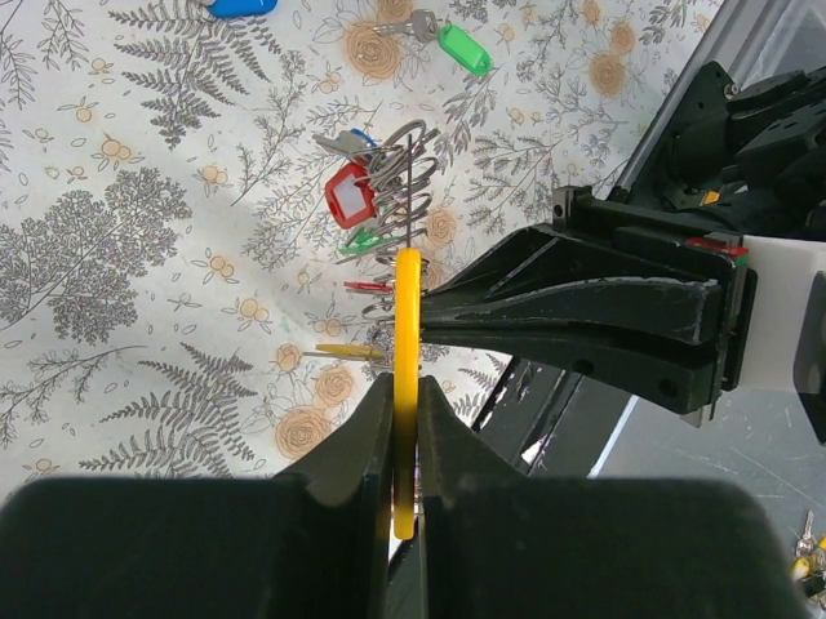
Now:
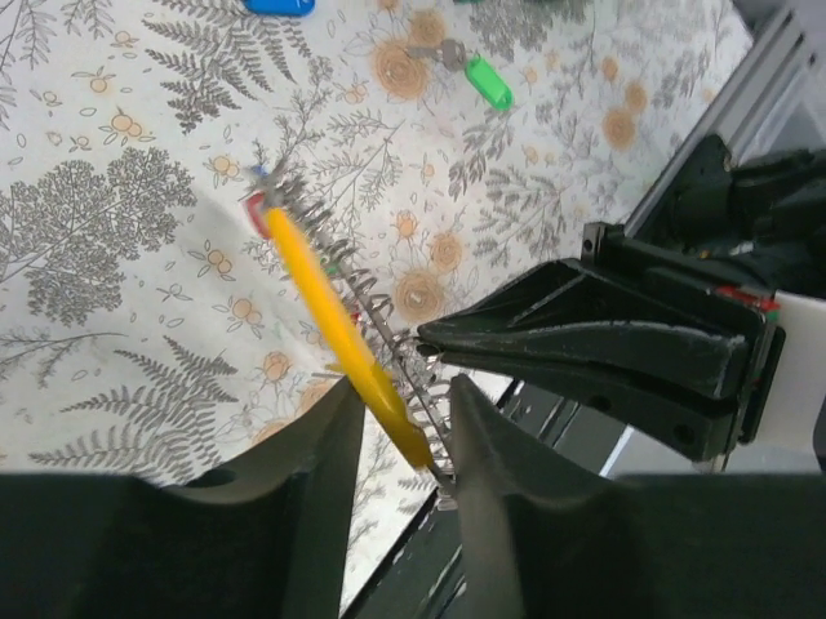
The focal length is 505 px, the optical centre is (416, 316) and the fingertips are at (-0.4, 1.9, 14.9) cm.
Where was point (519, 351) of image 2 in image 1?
[498, 320]
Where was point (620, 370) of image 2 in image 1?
[600, 329]
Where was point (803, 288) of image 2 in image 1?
[773, 231]
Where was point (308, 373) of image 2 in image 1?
[320, 360]
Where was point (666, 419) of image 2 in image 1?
[649, 376]
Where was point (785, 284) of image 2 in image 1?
[754, 229]
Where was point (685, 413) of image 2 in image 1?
[667, 367]
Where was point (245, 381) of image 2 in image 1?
[262, 374]
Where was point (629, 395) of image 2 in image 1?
[611, 355]
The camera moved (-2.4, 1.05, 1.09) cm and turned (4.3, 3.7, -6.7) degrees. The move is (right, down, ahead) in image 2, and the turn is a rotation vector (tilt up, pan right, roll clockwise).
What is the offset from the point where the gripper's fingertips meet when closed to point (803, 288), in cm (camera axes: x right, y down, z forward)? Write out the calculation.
Match in image 1: (773, 231)
Lens distortion: small
Corrected for the turn = (773, 231) rotated by (-4.3, -3.7, 6.7) degrees = (729, 310)
Shift in x = 729 − 803 = -74 px
Pixels from centre = 729 − 416 = 313 px
Depth = (focal length × move right − pixels from centre × move ahead) ÷ shift = (505 × (-2.4) − 313 × 1.09) ÷ (-74) = (-1212 − 341.17) ÷ (-74) = -1553.17 ÷ (-74) = 21.0 cm
Right of the camera ≈ 16.4 cm
Down from the camera ≈ -1.2 cm
Offset = (right, down, depth) − fingertips = (16.4, -1.2, 21.0) − (-0.4, 1.9, 14.9) = (16.8, -3.1, 6.1) cm
Between the fingers? no
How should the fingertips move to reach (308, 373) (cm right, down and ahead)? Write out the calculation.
Match in image 1: (320, 360)
Lens distortion: small
Corrected for the turn = (320, 360) rotated by (-4.3, -3.7, 6.7) degrees = (278, 386)
Shift in x = 278 − 308 = -30 px
Pixels from centre = 278 − 416 = -138 px
Depth = (focal length × move right − pixels from centre × move ahead) ÷ shift = (505 × (-2.4) − (-138) × 1.09) ÷ (-30) = (-1212 − (-150.42)) ÷ (-30) = -1061.58 ÷ (-30) = 35.4 cm
Right of the camera = (x − centre x) × depth ÷ focal length = (308 − 416) × 35.4 ÷ 505 = -7.6 cm
Down from the camera = (y − centre y) × depth ÷ focal length = (373 − 316) × 35.4 ÷ 505 = 4.0 cm
Offset = (right, down, depth) − fingertips = (-7.6, 4.0, 35.4) − (-0.4, 1.9, 14.9) = (-7.2, 2.1, 20.5) cm
Between the fingers? no
